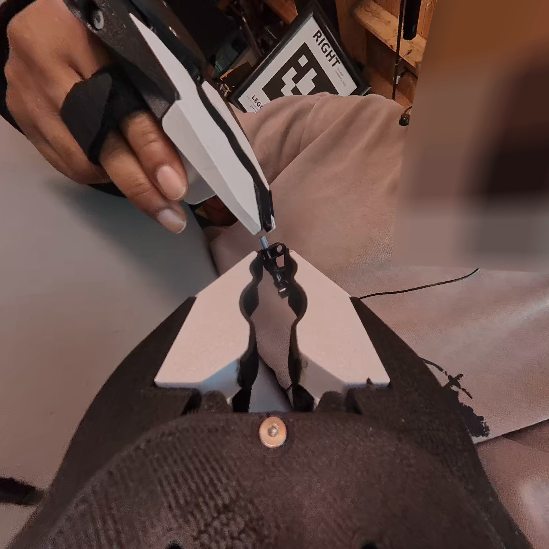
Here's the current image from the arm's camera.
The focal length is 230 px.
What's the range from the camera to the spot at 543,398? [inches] 7.2 inches
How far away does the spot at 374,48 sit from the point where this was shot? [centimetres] 389.8 centimetres
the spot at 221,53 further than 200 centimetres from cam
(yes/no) Yes
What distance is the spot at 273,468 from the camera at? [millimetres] 45 millimetres
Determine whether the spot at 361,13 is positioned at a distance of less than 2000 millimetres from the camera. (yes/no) No
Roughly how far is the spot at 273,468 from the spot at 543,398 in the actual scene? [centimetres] 26.2 centimetres
